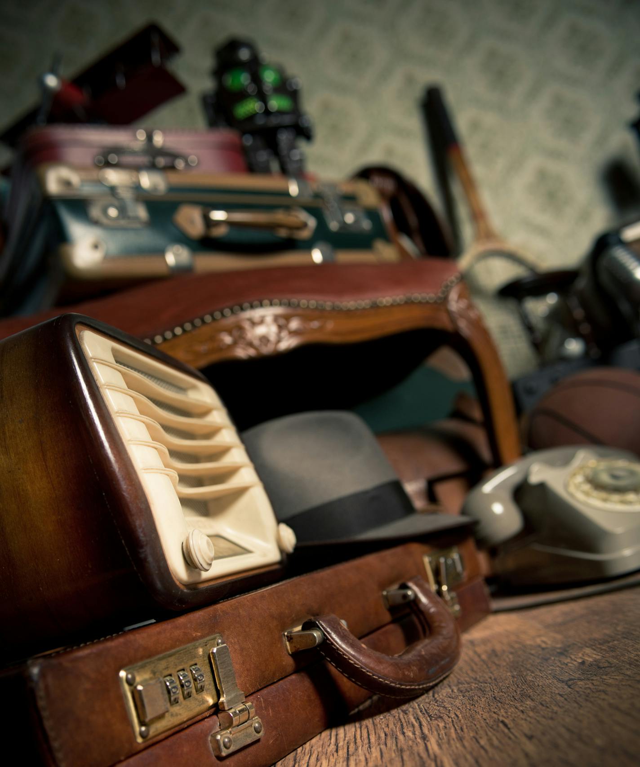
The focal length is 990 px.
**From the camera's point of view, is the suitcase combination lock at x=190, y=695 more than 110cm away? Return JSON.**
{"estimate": false}

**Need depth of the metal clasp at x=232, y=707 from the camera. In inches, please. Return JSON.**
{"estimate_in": 19.4}

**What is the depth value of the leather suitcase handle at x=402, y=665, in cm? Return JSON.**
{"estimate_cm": 54.8}

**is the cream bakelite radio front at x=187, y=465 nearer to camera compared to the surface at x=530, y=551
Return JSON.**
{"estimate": true}

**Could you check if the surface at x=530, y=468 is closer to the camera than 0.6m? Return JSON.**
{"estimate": false}

